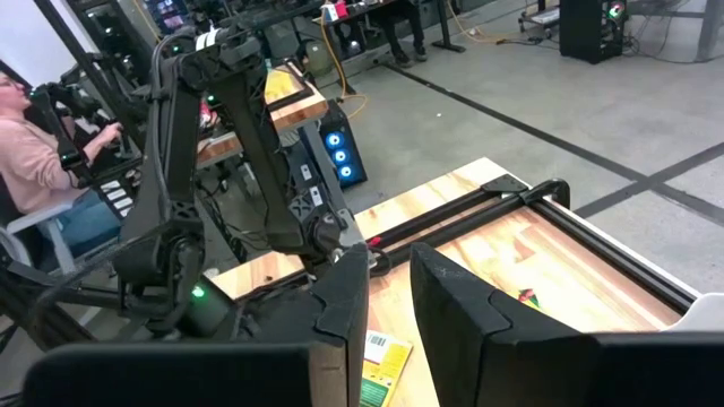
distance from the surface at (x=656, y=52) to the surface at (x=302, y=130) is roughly 2.9 m
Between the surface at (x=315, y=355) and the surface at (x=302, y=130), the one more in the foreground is the surface at (x=315, y=355).
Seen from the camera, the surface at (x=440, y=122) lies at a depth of 2.9 m.
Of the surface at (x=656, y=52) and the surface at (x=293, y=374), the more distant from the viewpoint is the surface at (x=656, y=52).
